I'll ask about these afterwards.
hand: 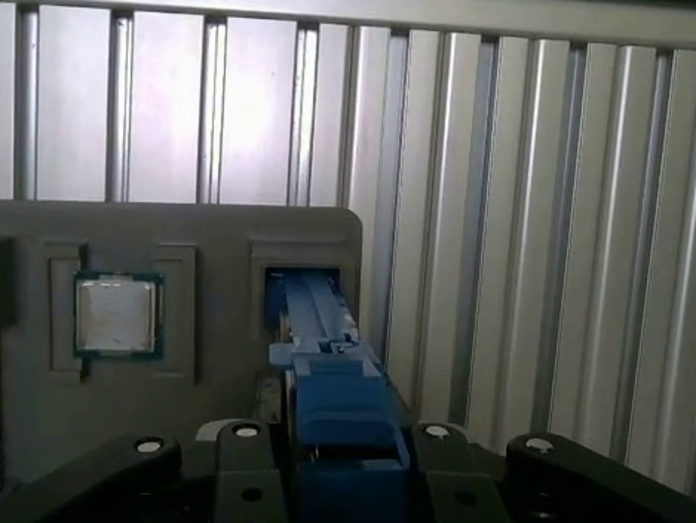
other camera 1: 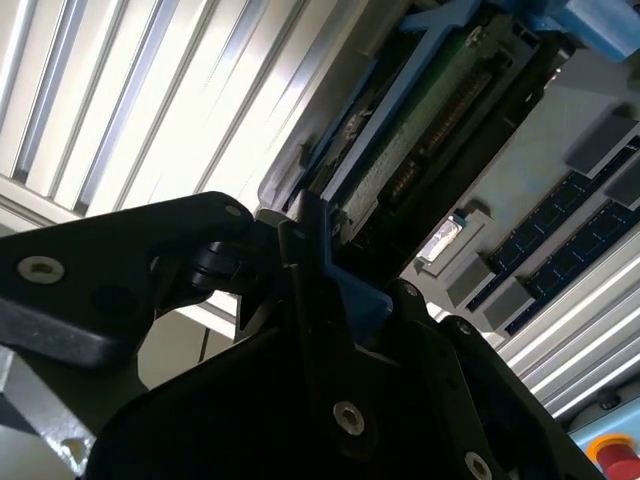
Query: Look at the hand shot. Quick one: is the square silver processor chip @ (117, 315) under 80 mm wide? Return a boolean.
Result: True
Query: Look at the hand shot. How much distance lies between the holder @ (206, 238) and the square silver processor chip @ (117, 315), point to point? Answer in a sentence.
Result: The segment joining the holder @ (206, 238) and the square silver processor chip @ (117, 315) has a length of 48 mm.
